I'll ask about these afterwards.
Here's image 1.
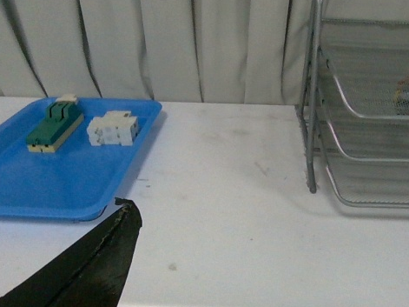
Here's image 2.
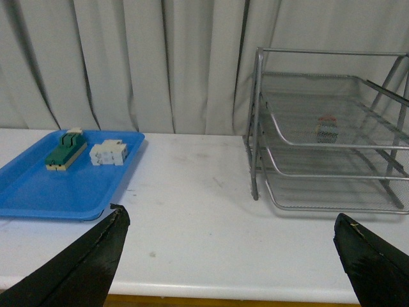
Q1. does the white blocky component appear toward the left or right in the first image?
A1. Left

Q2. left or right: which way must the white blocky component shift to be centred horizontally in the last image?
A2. Right

